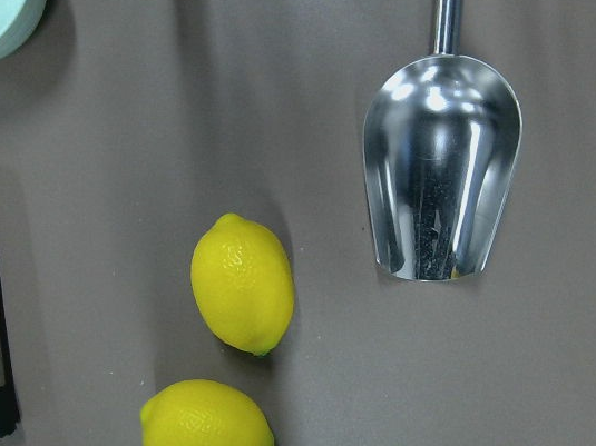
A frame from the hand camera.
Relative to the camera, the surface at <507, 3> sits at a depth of 35.7 cm.
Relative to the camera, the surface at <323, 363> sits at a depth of 36.6 cm.
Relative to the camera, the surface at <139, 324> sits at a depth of 37.5 cm.
